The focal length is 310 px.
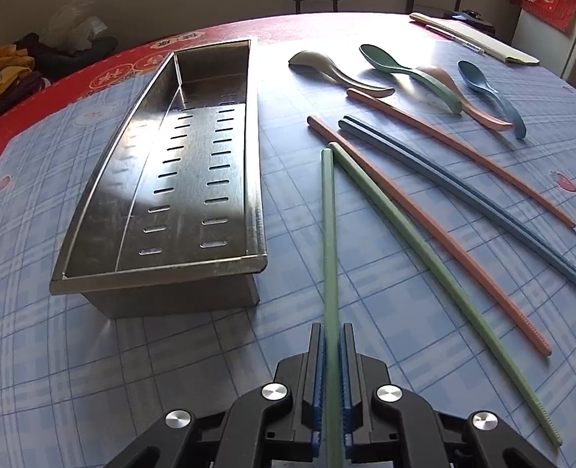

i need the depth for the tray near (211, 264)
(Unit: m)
About 0.107 meters
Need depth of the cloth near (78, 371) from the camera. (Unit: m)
About 0.119 meters
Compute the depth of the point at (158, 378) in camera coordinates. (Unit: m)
About 0.119 meters
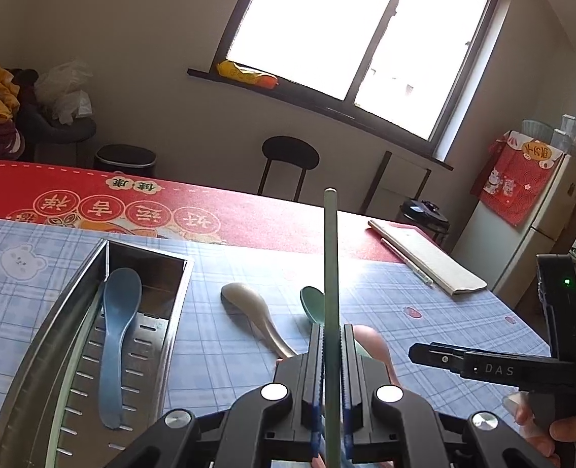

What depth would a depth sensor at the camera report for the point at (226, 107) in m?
About 1.156 meters
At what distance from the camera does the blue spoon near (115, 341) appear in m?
About 0.193 meters
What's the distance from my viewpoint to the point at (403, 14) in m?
About 1.292 meters
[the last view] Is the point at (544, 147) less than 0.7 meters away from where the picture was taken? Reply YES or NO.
NO
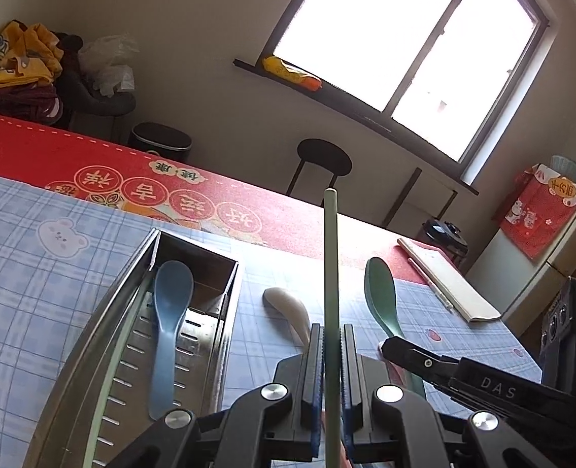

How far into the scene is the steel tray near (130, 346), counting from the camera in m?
About 0.205 meters
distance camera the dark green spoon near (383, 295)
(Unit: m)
About 0.239 meters
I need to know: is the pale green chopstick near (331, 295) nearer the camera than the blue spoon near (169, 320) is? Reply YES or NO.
YES
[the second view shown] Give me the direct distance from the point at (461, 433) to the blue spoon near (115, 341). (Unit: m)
About 0.218 meters
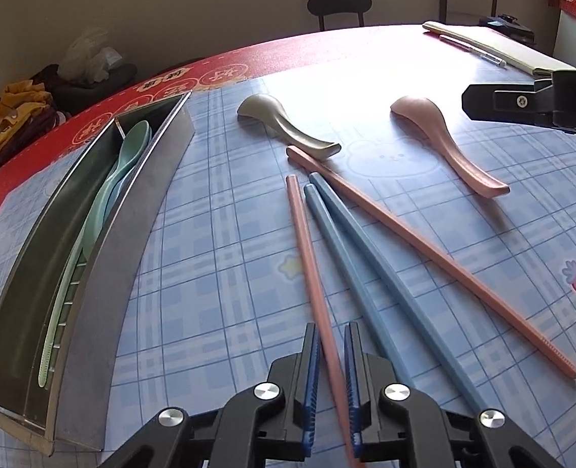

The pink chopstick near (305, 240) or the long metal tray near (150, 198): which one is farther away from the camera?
The long metal tray
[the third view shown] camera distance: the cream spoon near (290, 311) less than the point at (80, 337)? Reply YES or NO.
NO
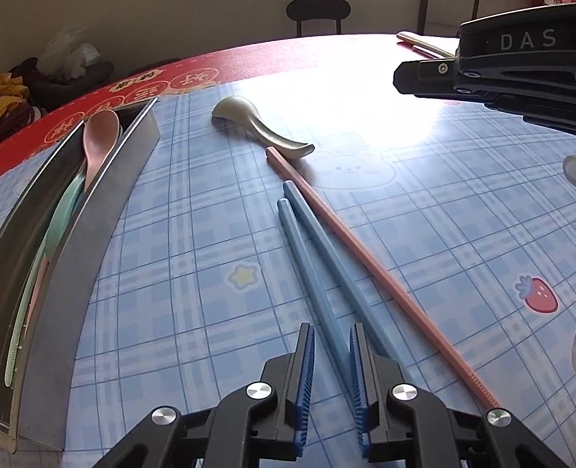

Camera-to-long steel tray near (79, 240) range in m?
About 0.149 meters
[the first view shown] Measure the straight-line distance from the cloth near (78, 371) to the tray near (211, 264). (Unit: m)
About 0.099 meters
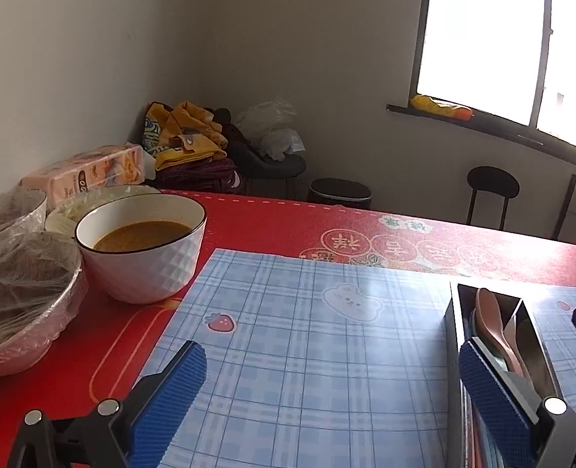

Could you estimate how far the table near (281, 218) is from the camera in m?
About 0.508 meters
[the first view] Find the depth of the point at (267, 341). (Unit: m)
About 0.129 meters
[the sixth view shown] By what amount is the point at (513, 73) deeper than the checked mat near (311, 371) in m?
About 0.825 meters
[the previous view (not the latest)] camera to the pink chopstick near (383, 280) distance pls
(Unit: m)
About 0.147 meters
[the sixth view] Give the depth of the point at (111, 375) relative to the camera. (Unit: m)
About 0.208 meters
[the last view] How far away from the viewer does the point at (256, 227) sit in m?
About 0.470 meters
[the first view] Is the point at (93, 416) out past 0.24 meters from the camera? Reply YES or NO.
NO
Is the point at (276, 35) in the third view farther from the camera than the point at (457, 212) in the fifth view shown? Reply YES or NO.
YES
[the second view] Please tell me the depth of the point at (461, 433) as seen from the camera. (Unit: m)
About 0.060 meters
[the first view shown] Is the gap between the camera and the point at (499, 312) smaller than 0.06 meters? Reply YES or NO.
NO
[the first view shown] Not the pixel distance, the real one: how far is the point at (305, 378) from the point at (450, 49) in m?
About 0.538 meters
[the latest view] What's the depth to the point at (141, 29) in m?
About 0.675 meters
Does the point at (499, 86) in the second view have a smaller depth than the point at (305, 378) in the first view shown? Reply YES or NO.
NO
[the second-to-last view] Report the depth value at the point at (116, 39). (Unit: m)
About 0.891 meters
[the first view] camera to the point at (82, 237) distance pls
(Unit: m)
About 0.127 meters
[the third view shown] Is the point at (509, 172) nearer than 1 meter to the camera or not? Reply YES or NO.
NO
